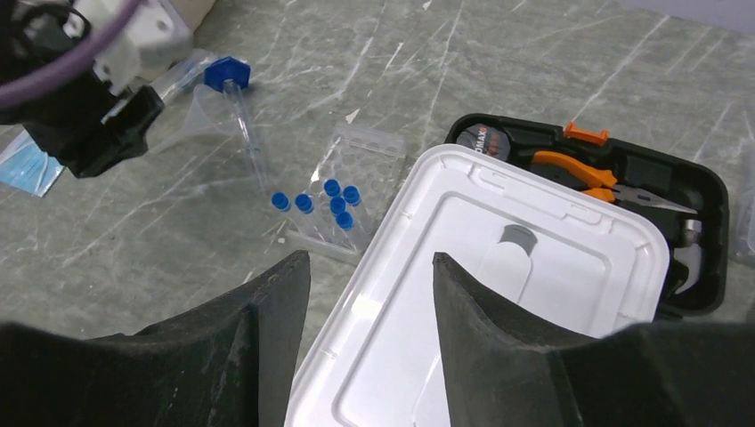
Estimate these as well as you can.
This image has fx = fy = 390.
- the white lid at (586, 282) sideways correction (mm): 170 to the right
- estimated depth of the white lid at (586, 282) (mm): 314
